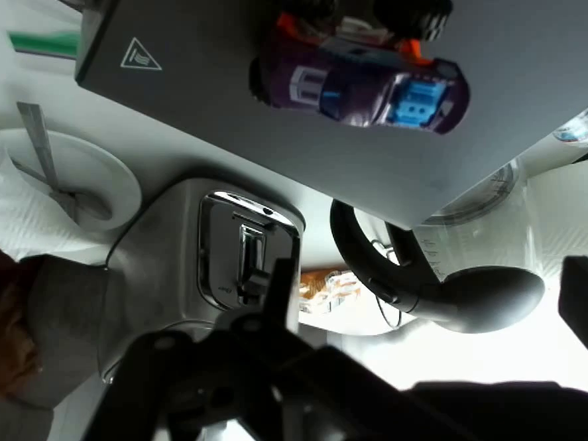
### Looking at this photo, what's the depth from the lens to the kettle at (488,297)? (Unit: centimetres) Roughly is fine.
41 centimeters

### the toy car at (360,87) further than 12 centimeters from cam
yes

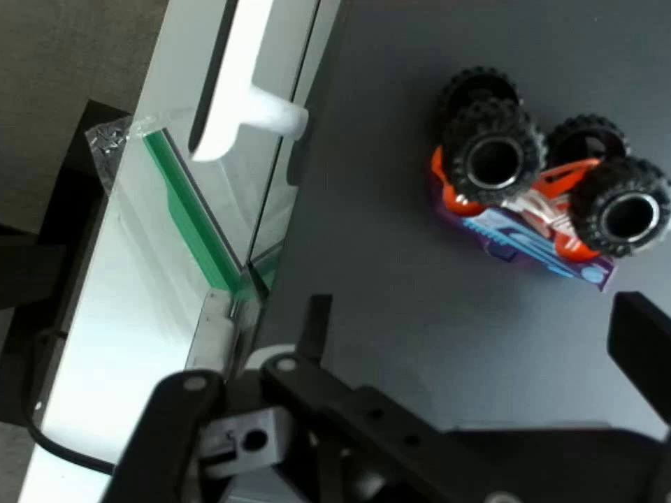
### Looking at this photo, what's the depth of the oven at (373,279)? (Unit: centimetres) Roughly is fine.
18 centimeters

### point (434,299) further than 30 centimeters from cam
no

